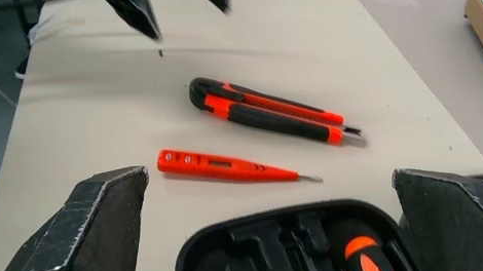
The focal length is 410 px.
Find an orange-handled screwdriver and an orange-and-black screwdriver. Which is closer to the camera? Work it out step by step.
Orange-handled screwdriver: pixel (173, 160), depth ≈ 29.8 cm
Orange-and-black screwdriver: pixel (232, 103), depth ≈ 34.1 cm
Depths: 29.8 < 34.1
Closer: orange-handled screwdriver
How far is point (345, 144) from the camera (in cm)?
33.7
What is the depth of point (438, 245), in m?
0.08
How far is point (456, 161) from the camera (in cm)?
32.4
